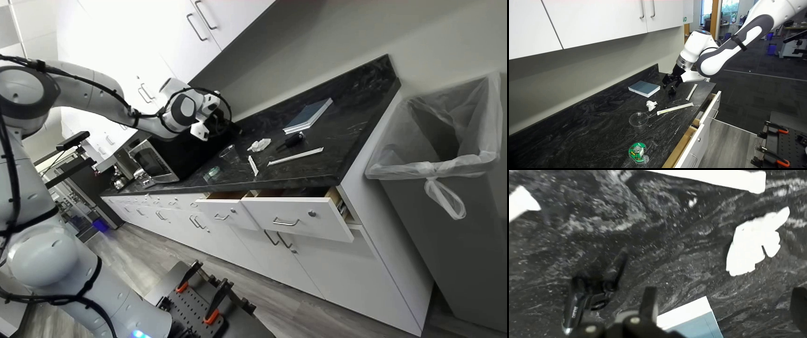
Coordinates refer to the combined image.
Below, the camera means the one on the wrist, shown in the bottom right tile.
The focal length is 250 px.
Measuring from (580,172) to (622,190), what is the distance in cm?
4.1

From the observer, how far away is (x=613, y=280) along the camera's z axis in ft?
1.094

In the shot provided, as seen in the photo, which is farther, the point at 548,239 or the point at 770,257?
the point at 770,257

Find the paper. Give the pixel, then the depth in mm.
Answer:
(754, 241), 300 mm

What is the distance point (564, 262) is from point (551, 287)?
0.149 ft

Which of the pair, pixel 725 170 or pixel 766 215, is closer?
pixel 725 170

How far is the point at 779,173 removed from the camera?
0.910 ft

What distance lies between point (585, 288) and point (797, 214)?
0.292 meters

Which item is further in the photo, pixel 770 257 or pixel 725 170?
pixel 770 257

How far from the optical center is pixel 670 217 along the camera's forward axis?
0.937ft

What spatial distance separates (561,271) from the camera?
0.305 meters

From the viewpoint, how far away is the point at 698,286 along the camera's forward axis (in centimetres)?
38.5

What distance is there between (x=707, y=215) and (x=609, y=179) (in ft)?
0.391

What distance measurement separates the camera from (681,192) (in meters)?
0.268

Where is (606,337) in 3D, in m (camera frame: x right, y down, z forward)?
(-0.023, 0.037, 0.110)

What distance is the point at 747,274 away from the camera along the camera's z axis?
1.292ft

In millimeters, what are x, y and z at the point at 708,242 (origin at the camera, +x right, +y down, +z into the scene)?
(67, -15, 326)

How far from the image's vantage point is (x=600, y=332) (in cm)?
10.5
